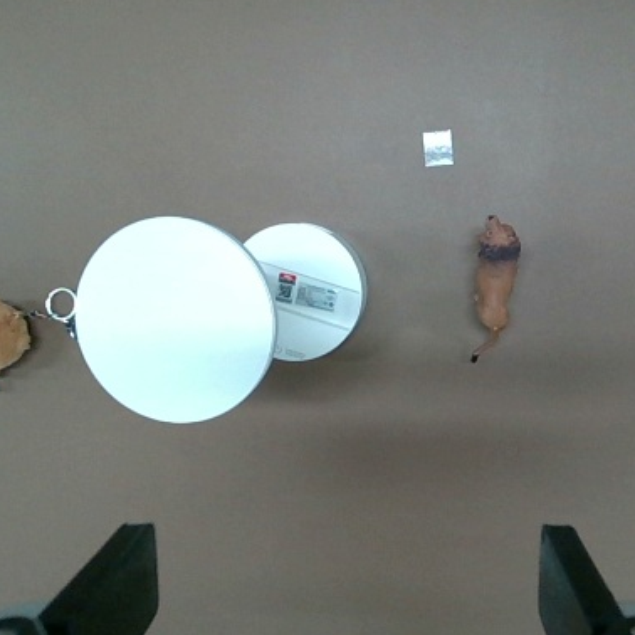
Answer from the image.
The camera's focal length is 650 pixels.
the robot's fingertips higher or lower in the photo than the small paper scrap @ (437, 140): Lower
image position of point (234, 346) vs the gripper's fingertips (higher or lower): Higher
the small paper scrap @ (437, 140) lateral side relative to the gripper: Right
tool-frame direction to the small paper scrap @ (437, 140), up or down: Up
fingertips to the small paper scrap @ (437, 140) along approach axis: 0.41 meters
